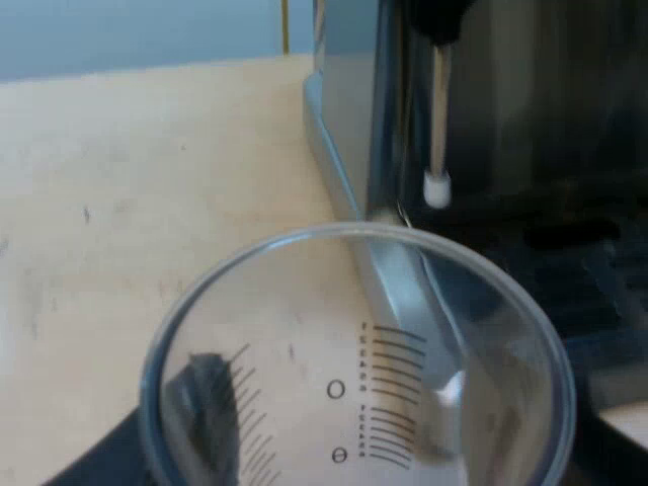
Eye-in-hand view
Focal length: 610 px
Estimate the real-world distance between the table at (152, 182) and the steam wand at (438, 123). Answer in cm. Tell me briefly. roughly 24.7 cm
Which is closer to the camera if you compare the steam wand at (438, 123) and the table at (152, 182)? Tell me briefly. Closer: the steam wand
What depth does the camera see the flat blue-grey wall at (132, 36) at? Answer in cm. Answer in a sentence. The depth is 94.1 cm.
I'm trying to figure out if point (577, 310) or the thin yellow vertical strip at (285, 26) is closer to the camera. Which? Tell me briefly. Point (577, 310), by the look of it.
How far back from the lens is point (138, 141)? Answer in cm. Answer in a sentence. I'd say 49.1 cm.
